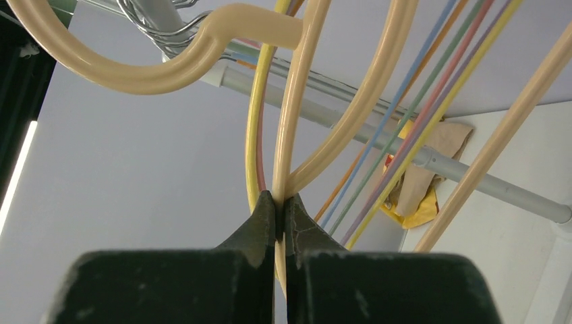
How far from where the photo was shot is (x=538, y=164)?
0.470 m

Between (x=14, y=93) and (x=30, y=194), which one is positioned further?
(x=14, y=93)

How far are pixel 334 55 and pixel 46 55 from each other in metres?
2.409

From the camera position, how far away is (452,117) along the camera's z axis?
0.704 metres

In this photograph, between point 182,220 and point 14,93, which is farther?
point 14,93

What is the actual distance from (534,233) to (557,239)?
0.053 m

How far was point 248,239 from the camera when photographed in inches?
3.34

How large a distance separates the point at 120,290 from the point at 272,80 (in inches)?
29.37

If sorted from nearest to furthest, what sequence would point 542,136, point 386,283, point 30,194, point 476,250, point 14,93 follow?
point 386,283 < point 542,136 < point 476,250 < point 30,194 < point 14,93

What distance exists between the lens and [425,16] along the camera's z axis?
0.384 metres

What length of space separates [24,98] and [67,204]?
77.25 inches

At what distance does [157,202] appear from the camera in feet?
2.326

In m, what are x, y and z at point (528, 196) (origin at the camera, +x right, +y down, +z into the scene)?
(0.302, 0.042, 0.357)

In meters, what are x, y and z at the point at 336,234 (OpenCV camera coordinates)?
(0.143, 0.195, 0.797)

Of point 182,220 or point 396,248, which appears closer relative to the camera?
point 182,220

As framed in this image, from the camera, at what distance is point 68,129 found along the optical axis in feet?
2.189

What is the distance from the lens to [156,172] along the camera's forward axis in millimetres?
705

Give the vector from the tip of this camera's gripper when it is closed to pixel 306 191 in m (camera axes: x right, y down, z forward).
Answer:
(0.060, 0.058, 0.622)

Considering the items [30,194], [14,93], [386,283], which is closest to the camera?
[386,283]

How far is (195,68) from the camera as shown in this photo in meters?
0.101

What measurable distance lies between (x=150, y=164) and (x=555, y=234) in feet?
2.537

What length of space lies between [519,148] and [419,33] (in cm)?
28.4

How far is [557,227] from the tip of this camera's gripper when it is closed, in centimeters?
43.9

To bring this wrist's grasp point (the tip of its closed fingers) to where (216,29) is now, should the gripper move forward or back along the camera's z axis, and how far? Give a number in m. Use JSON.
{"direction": "back", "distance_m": 0.055}

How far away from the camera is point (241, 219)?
2.444 ft

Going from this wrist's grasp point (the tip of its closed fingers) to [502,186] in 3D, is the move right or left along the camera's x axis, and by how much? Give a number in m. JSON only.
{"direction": "right", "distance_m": 0.267}

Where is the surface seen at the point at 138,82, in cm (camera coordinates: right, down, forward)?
(-5.1, -2.8, 10.2)
